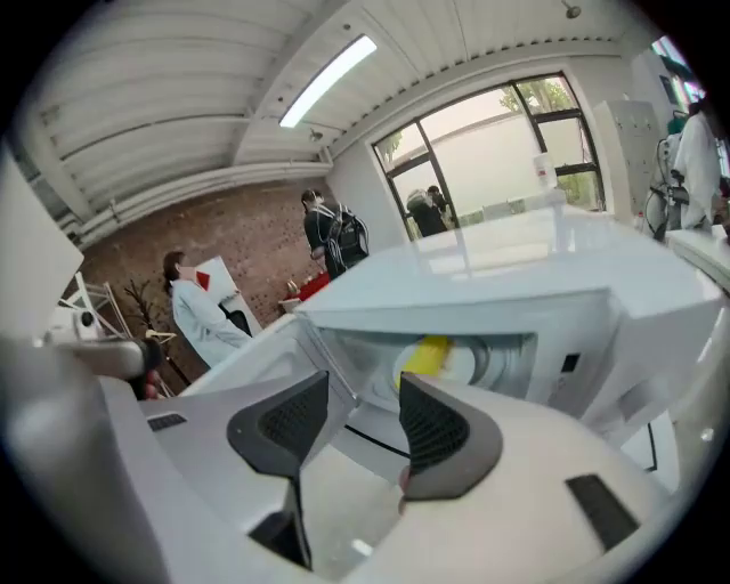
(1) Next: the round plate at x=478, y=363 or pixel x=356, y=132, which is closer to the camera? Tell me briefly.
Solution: The round plate at x=478, y=363, it seems.
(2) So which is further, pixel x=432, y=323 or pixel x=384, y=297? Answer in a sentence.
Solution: Pixel x=384, y=297, it's more distant.
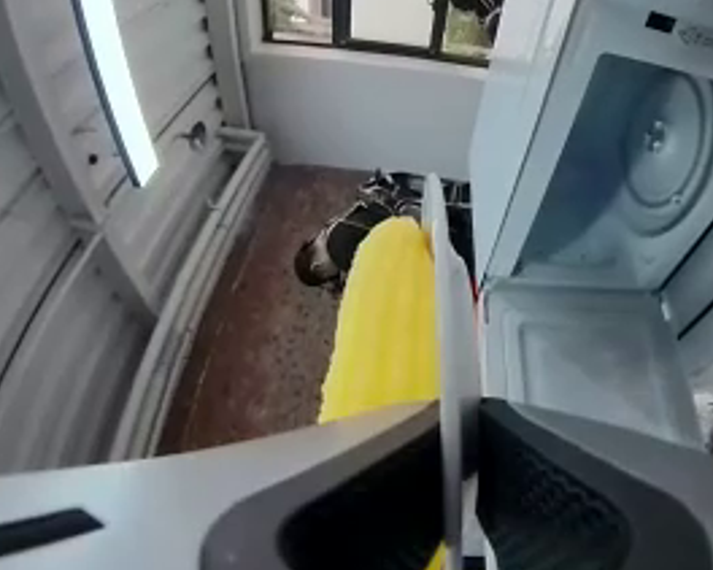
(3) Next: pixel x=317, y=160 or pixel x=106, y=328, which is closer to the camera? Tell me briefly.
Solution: Pixel x=106, y=328, it seems.
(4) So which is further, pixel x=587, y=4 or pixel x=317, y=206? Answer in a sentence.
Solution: Pixel x=317, y=206, it's more distant.
